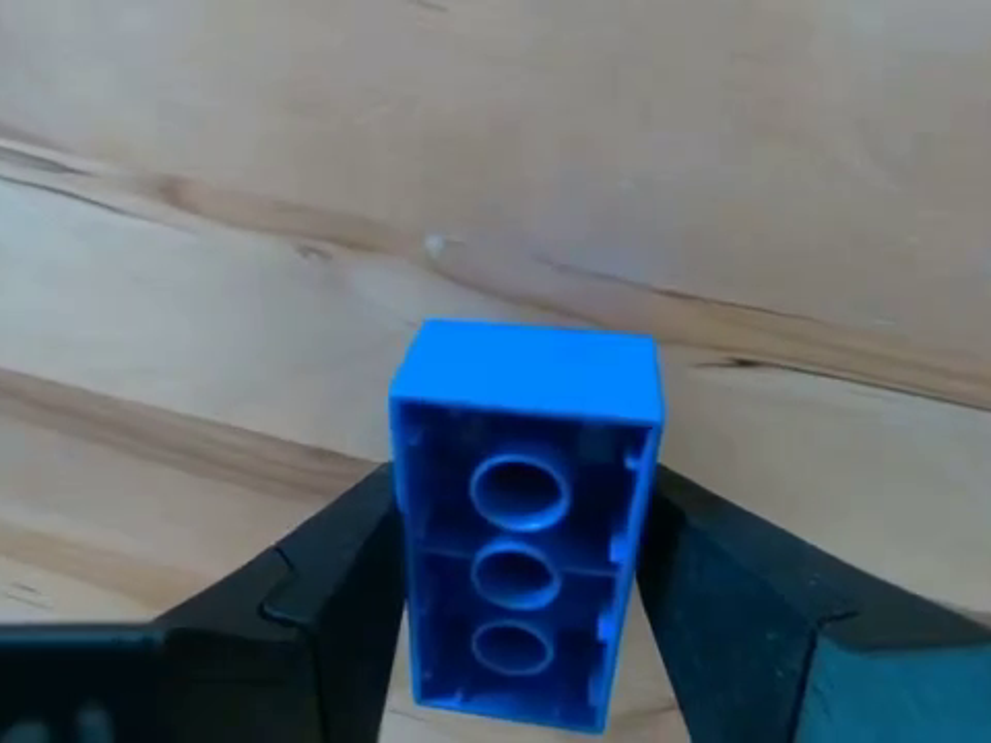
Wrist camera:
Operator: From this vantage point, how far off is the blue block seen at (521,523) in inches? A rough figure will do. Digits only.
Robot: 3
